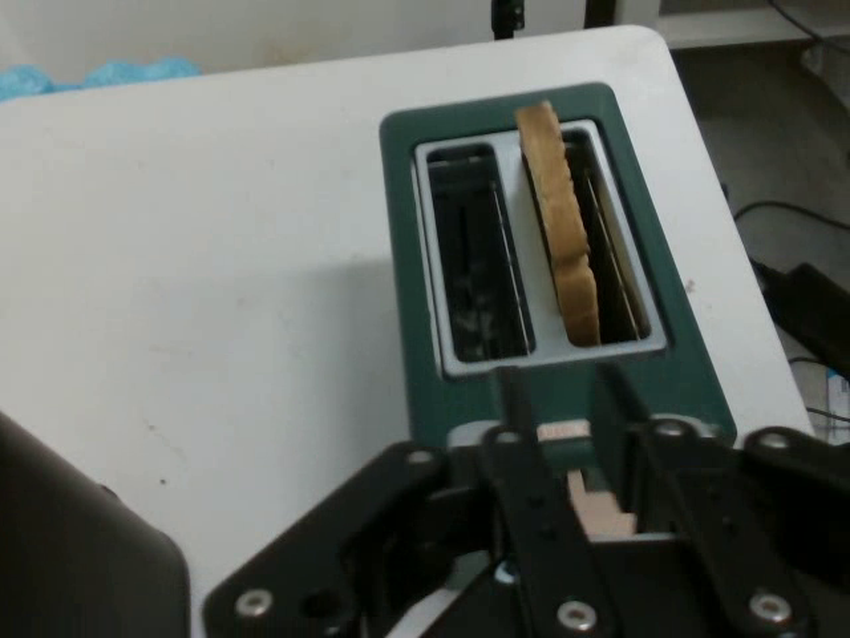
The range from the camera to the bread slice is 0.329 metres.
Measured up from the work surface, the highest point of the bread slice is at 0.213 metres.
